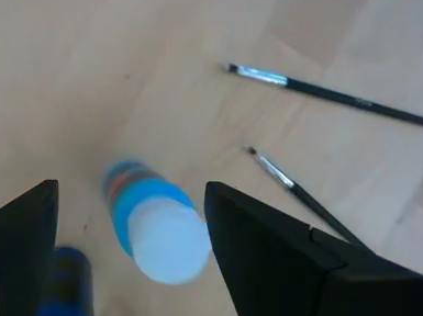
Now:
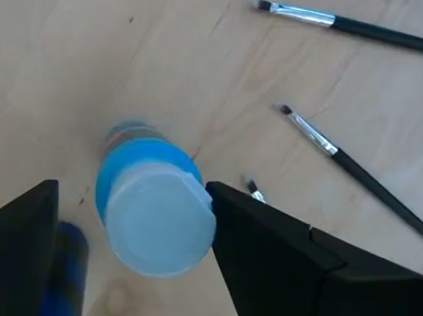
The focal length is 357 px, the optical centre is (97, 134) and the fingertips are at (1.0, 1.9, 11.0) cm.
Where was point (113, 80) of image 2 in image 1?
[113, 126]
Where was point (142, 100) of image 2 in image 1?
[137, 142]
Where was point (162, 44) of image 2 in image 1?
[152, 97]
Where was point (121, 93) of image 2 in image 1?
[119, 137]
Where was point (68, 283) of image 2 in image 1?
[79, 298]
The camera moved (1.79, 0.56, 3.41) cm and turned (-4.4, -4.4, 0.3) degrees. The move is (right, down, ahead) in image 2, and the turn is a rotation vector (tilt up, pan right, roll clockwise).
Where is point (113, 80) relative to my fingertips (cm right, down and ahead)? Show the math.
In image 1: (113, 126)
Lens distortion: small
Without the rotation = (113, 126) rotated by (4.4, 4.4, -0.3) degrees = (141, 98)
Shift in x = 141 - 113 = 28 px
Pixels from centre = 141 - 97 = 44 px
Depth = (focal length * move right - pixels from centre * move ahead) / shift = (357 * 1.79 - 44 * 3.41) / 28 = (639.03 - 150.04) / 28 = 488.99 / 28 = 17.5 cm
Right of the camera = (x - centre x) * depth / focal length = (113 - 97) * 17.5 / 357 = 0.8 cm
Down from the camera = (y - centre y) * depth / focal length = (80 - 134) * 17.5 / 357 = -2.6 cm
From the fingertips = (right, down, depth) - fingertips = (0.8, -2.6, 17.5) - (1.0, 1.9, 11.0) = (-0.2, -4.5, 6.5) cm
Would closing now pinch that exact spot? no
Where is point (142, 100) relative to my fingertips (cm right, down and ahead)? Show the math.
In image 1: (137, 142)
Lens distortion: small
Without the rotation = (137, 142) rotated by (4.4, 4.4, -0.3) degrees = (165, 114)
Shift in x = 165 - 142 = 23 px
Pixels from centre = 165 - 97 = 68 px
Depth = (focal length * move right - pixels from centre * move ahead) / shift = (357 * 1.79 - 68 * 3.41) / 23 = (639.03 - 231.88) / 23 = 407.15 / 23 = 17.7 cm
Right of the camera = (x - centre x) * depth / focal length = (142 - 97) * 17.7 / 357 = 2.2 cm
Down from the camera = (y - centre y) * depth / focal length = (100 - 134) * 17.7 / 357 = -1.7 cm
From the fingertips = (right, down, depth) - fingertips = (2.2, -1.7, 17.7) - (1.0, 1.9, 11.0) = (1.2, -3.6, 6.7) cm
Would closing now pinch that exact spot? no
